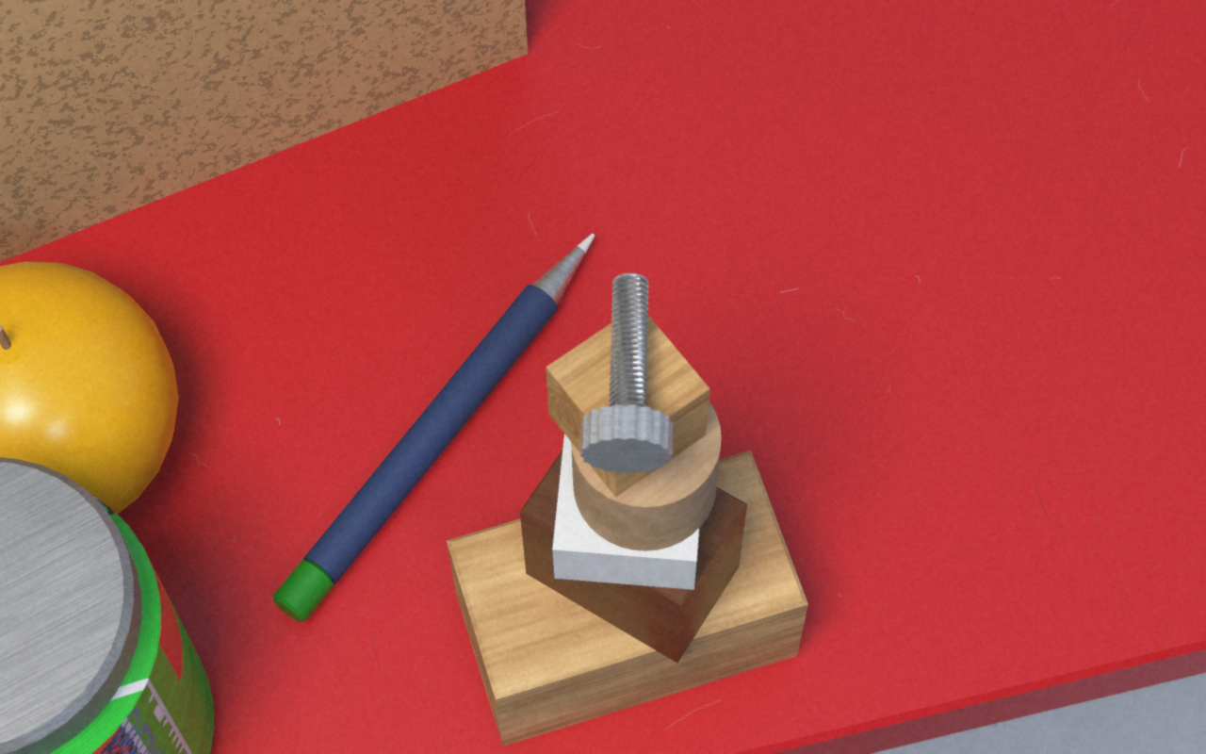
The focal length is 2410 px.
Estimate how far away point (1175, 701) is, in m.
1.64
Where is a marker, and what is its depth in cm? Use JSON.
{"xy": [425, 440], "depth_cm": 68.3}
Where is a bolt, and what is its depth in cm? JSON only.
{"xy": [627, 415], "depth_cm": 49.9}
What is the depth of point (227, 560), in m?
0.68
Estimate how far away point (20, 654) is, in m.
0.55
